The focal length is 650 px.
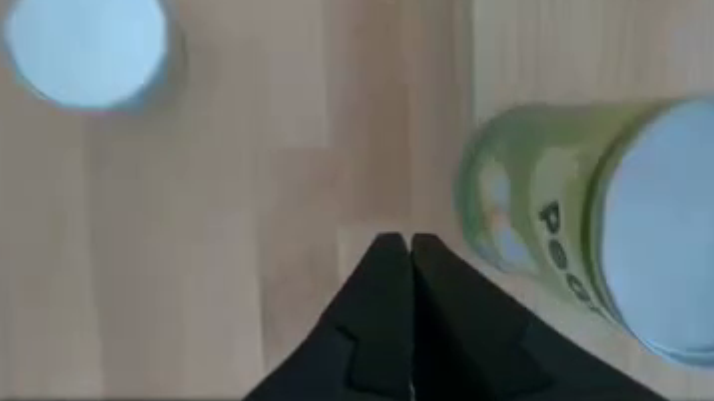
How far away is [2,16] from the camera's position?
34.1 cm

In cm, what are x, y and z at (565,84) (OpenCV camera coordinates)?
(8.1, -4.6, 25.3)

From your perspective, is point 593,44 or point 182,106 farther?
point 182,106

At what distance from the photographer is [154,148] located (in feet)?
1.200

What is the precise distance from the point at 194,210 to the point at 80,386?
0.120 m

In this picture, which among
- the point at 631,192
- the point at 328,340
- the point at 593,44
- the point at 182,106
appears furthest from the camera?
the point at 182,106

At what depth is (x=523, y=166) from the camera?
205mm

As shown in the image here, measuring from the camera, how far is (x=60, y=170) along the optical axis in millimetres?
357

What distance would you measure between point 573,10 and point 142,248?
0.858ft

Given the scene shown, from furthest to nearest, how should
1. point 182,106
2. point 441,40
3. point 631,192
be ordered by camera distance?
point 441,40, point 182,106, point 631,192

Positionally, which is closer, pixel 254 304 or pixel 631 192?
pixel 631 192

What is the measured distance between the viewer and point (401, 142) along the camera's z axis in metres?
0.395

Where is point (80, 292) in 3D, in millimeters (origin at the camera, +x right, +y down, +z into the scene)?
(-159, 52, 367)

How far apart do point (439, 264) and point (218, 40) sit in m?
0.308

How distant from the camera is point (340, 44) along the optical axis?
1.247 ft

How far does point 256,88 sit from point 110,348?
0.172 metres

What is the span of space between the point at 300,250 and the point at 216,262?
0.164 ft

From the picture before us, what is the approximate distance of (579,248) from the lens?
0.550ft

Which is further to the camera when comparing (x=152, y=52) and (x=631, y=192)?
(x=152, y=52)

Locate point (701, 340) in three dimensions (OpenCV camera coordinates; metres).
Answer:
(0.085, 0.034, 0.165)

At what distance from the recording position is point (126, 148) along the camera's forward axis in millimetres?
362

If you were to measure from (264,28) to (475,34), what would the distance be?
16.5 cm

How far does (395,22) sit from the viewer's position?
0.385 metres
